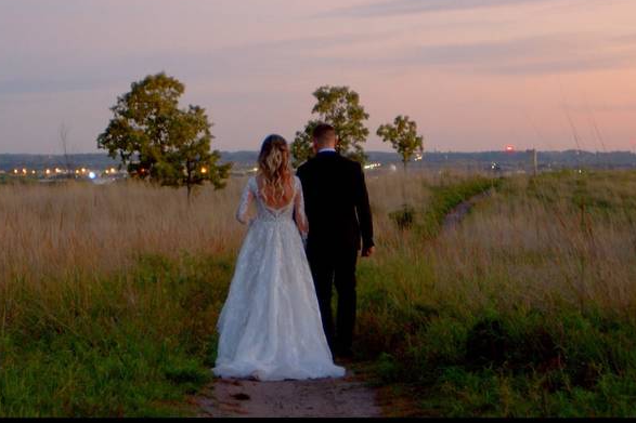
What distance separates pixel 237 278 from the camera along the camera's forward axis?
10224mm

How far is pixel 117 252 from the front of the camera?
41.0 ft

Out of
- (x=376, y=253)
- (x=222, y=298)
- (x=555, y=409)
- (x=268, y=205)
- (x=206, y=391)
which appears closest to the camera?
(x=555, y=409)

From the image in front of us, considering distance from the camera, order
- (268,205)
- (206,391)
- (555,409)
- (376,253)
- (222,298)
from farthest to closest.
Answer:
(376,253) > (222,298) > (268,205) > (206,391) > (555,409)

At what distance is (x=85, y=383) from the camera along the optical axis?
7.83 meters

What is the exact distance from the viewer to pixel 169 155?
21.2 m

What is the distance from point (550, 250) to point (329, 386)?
4.25 m

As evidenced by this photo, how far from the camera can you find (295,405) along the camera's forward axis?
8331mm

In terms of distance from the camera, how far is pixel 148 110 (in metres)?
20.7

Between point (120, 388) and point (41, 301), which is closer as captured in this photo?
point (120, 388)

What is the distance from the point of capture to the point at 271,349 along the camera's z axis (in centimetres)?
964

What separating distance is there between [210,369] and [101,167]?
11.9 meters

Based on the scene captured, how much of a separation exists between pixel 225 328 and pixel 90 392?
2.53 meters

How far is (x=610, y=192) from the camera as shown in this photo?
73.4ft

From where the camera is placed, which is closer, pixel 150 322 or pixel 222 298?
pixel 150 322

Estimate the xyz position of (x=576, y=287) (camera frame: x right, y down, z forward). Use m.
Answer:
(2.55, 0.75, 9.43)

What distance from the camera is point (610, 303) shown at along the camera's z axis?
8.89 metres

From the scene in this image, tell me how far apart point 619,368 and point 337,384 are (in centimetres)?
269

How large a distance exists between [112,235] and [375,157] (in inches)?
595

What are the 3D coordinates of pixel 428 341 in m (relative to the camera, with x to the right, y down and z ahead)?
(1.10, 1.29, 9.60)

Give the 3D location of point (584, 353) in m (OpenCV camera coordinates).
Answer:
(2.24, 1.19, 8.06)

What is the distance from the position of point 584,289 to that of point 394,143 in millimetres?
23498

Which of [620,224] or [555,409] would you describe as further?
[620,224]
